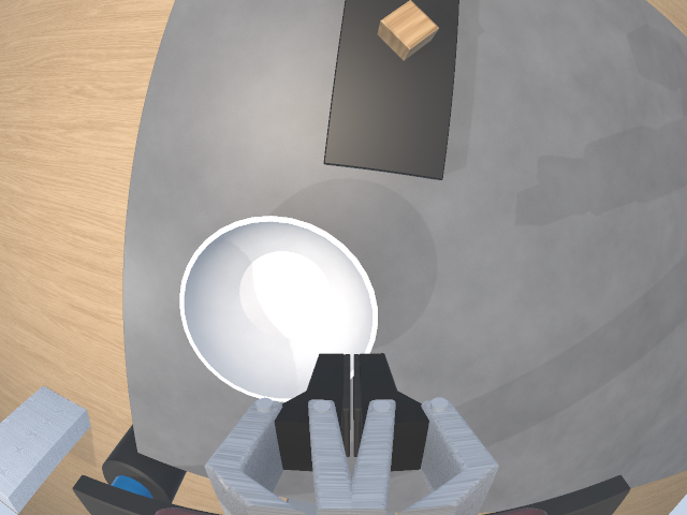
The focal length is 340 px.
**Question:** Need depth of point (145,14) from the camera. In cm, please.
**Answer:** 87.5 cm from the camera.

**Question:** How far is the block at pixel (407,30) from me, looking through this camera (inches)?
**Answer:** Approximately 5.8 in.

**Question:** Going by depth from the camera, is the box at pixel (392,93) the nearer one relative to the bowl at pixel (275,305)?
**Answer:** yes

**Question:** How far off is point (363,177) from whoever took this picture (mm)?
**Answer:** Approximately 210 mm.

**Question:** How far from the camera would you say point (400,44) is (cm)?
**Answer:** The depth is 15.5 cm.

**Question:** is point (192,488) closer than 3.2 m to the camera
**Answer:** yes

